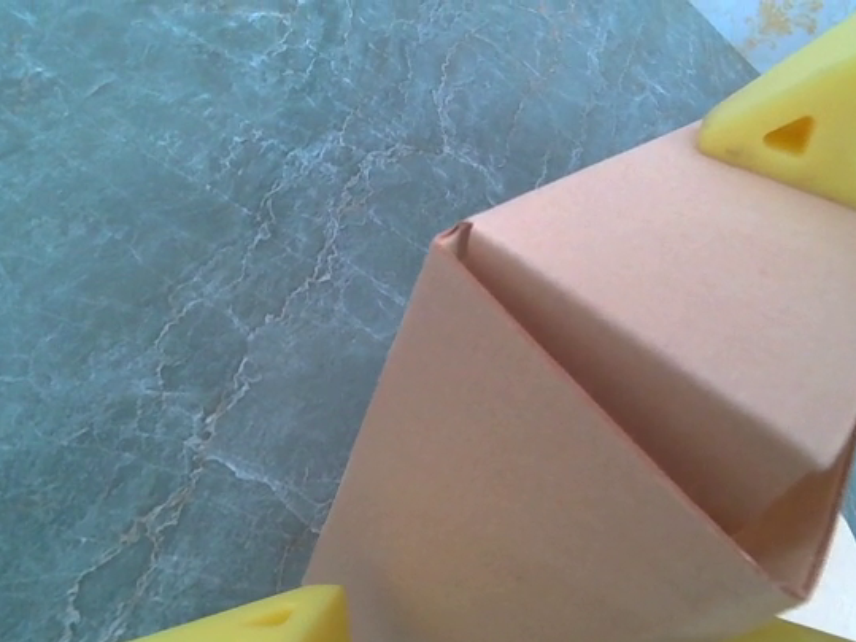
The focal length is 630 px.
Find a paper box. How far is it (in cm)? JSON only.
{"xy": [596, 472], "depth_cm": 5.7}
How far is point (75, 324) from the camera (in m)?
0.14
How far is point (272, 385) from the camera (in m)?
0.15
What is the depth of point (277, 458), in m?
0.14
